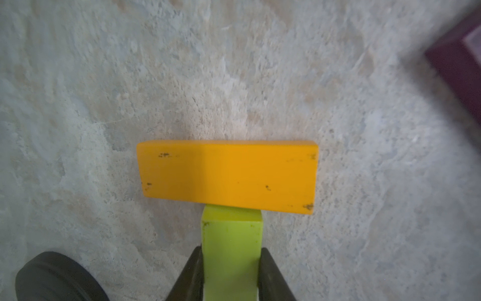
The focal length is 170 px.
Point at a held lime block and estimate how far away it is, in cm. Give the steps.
Position in the image: (231, 242)
Opposite edges: (201, 252), (260, 252)
Span in pixels = 260 - 201 = 59 px
Actual span: about 2.7 cm
Distance from the camera = focal length * actual span / span in pixels = 170 * 2.7 / 59 = 7.8 cm
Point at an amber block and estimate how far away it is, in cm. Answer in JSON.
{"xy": [229, 174], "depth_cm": 7.6}
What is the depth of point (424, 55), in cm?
6.4
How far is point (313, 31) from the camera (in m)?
0.07
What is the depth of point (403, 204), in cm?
7.7
